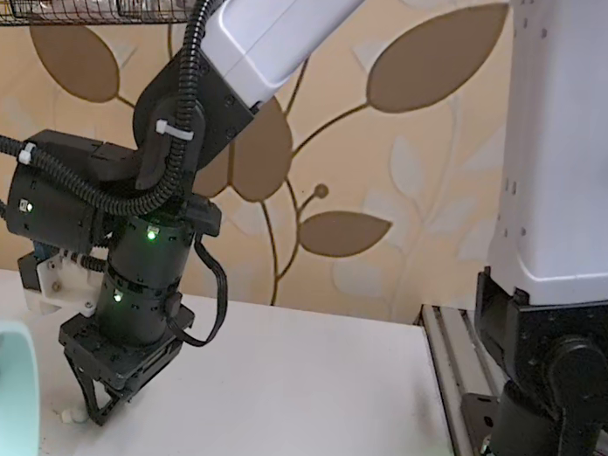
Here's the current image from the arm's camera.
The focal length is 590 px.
(1) What's the camera depth reading for the spot at (425,36)? Answer in a sentence.
Solution: The camera is 72.7 centimeters from the spot at (425,36).
(2) Say how far the spot at (543,286) is from the spot at (329,85). Tell me briefly.
Solution: Just about 40.7 centimeters.
(3) ok so the spot at (238,65) and the spot at (48,75), which one is further away from the camera in this shot
Answer in a sentence.
Solution: The spot at (48,75) is further.
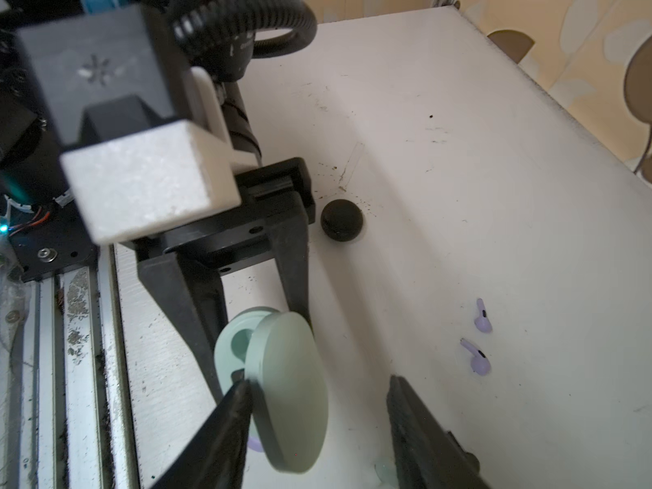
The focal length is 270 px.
(4) What's the camera depth reading for the small round black case seen at (341,220)? Answer in a sentence.
Solution: The camera is 30.7 centimeters from the small round black case seen at (341,220).
(5) Say how far the small round black case seen at (341,220) is from the spot at (305,247). Tell me briefly.
Solution: Just about 17.4 centimeters.
(6) ok so the pale mint earbud seen at (385,468) and the spot at (628,123), which one is further away from the camera in this shot
Answer in a sentence.
Solution: The spot at (628,123) is further.
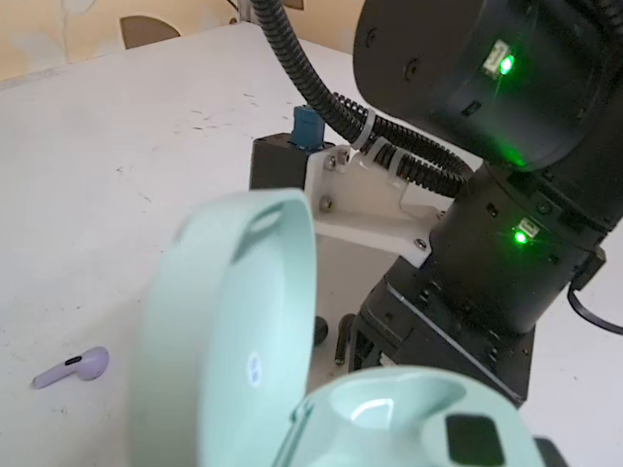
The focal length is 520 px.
(7) What's the camera depth reading for the spot at (300,229)? Answer in a sentence.
Solution: The camera is 10.0 centimeters from the spot at (300,229).
(8) Say how far the spot at (584,147) is from the spot at (404,1). Tell me briefly.
Solution: Just about 7.5 centimeters.
(9) ok so the spot at (584,147) and the spot at (180,32), which one is further away from the camera in this shot
Answer in a sentence.
Solution: The spot at (180,32) is further.
